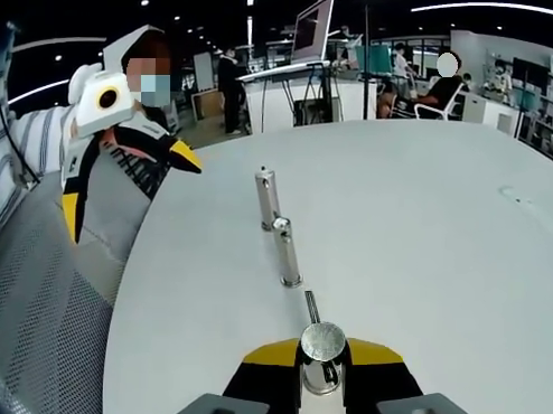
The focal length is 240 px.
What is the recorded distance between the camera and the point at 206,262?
23.6 cm

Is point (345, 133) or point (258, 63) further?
point (258, 63)

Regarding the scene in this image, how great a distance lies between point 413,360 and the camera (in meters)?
0.116

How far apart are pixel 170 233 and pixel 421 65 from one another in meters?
5.765

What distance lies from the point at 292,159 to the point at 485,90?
4.924 meters

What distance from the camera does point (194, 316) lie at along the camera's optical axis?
0.182 metres

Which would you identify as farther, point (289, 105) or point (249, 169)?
point (289, 105)

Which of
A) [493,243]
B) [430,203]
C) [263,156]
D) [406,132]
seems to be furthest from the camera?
[406,132]

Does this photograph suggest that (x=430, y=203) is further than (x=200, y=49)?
No

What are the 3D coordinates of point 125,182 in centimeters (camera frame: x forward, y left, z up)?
(35.7, 26.7, 5.0)

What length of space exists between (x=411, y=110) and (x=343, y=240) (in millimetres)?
2199

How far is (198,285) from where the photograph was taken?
211mm

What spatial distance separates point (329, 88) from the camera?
2.684 feet

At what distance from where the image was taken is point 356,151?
1.409 ft

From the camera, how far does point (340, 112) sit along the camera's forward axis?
1.954m

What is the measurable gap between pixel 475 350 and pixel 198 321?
224 millimetres

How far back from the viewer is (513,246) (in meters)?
0.170

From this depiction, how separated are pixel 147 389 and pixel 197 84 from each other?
5513 millimetres

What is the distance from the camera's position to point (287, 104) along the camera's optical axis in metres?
1.922

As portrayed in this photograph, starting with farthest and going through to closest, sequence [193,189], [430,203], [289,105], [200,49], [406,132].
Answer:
[200,49], [289,105], [406,132], [193,189], [430,203]

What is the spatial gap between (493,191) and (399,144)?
0.225 meters

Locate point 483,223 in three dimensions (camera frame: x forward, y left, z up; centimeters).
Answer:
(21.3, -25.5, -1.2)

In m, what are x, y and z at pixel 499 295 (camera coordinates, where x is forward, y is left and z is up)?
(0.131, -0.199, -0.074)
